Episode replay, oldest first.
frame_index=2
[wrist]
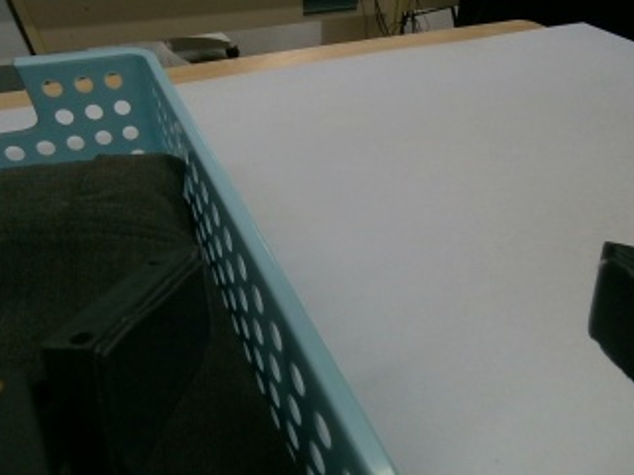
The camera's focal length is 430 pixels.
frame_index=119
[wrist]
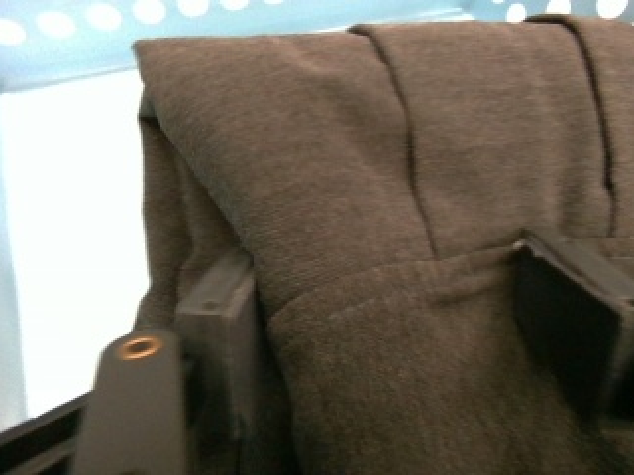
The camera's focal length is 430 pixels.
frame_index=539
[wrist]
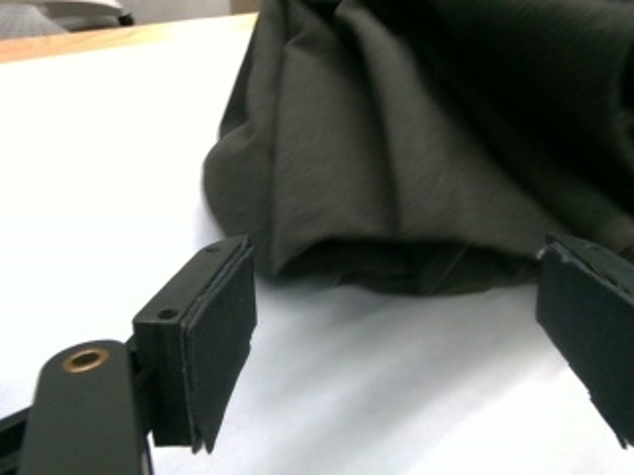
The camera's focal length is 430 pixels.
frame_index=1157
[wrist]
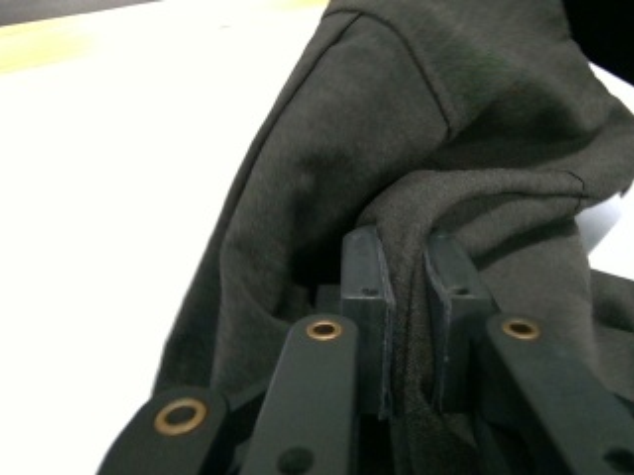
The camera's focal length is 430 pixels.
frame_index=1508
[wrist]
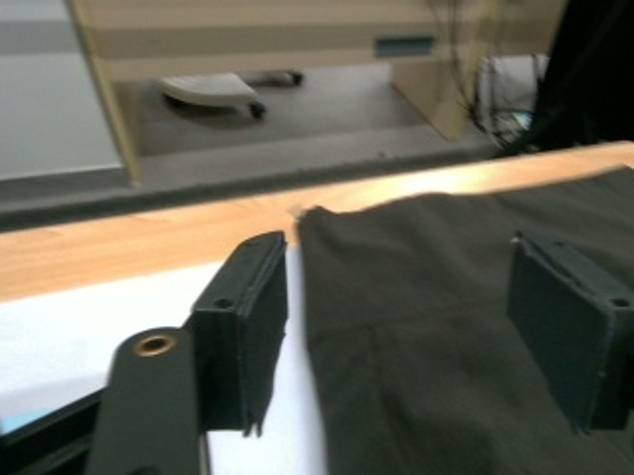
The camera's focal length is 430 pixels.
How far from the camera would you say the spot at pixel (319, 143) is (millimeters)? The distance from the camera to the spot at pixel (319, 143) is 1611 mm.
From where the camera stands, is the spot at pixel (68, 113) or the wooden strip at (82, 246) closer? Comparing how far the spot at pixel (68, 113) and the wooden strip at (82, 246) are from the camera, the nearer is the wooden strip at (82, 246).
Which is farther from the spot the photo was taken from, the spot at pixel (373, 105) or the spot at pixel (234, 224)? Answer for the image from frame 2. Of the spot at pixel (373, 105) and the spot at pixel (234, 224), the one farther from the camera is the spot at pixel (373, 105).
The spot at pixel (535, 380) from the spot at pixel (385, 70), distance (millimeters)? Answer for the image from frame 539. Between the spot at pixel (535, 380) and the spot at pixel (385, 70), the distance is 144 mm.
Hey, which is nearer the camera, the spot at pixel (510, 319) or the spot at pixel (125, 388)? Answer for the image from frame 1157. Of the spot at pixel (125, 388) and the spot at pixel (510, 319), the one nearer the lens is the spot at pixel (510, 319).
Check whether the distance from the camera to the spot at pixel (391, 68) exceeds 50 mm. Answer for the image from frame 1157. Yes
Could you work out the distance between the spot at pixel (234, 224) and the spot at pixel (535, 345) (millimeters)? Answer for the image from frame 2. The spot at pixel (234, 224) and the spot at pixel (535, 345) are 158 mm apart.
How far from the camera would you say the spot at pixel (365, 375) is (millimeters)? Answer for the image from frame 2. The distance between the lens and the spot at pixel (365, 375) is 193 mm.
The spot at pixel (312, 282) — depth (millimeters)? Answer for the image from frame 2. From where the picture was taken, the spot at pixel (312, 282) is about 233 mm away.
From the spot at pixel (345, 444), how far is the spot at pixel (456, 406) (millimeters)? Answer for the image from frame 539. From the spot at pixel (345, 444) to the spot at pixel (456, 406) it is 47 mm.
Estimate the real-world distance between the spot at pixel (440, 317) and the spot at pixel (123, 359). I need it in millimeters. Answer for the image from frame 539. The spot at pixel (440, 317) and the spot at pixel (123, 359) are 154 mm apart.
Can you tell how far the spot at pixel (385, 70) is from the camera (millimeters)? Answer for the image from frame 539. The spot at pixel (385, 70) has a depth from the camera of 171 mm.
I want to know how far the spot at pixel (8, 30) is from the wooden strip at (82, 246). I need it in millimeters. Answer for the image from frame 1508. The distance from the spot at pixel (8, 30) to the wooden strip at (82, 246) is 995 mm.
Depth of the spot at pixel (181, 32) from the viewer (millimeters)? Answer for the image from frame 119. From where the picture was taken, the spot at pixel (181, 32) is about 164 mm away.
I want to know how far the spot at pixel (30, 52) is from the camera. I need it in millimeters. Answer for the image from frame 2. By my estimate, the spot at pixel (30, 52) is 1223 mm from the camera.
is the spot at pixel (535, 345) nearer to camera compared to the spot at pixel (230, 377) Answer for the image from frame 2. No
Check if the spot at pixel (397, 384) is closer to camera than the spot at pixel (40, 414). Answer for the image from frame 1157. Yes
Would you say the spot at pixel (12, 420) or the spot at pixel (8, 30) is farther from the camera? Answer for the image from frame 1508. Of the two, the spot at pixel (12, 420) and the spot at pixel (8, 30), the farther is the spot at pixel (8, 30).
